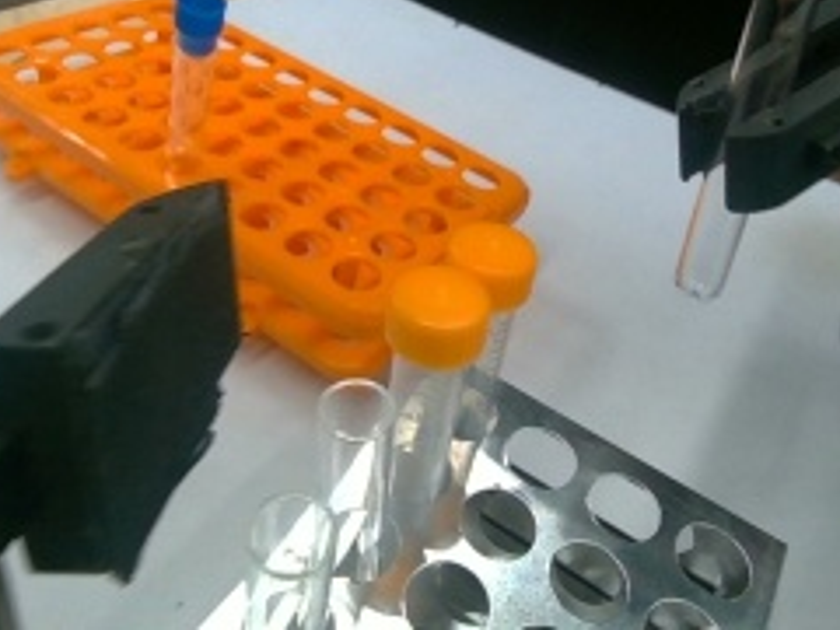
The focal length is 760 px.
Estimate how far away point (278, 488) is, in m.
0.254
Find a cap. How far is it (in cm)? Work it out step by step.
Position in the image: (435, 313)
Edges: (386, 318), (488, 318)
Span in the image = 488 − 386 = 102 px
True span ≈ 2.0 cm
Distance from the camera = focal length × true span / span in the image = 760 × 2.0 / 102 = 14.9 cm
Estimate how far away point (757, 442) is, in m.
0.308
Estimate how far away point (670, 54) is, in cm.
109.1
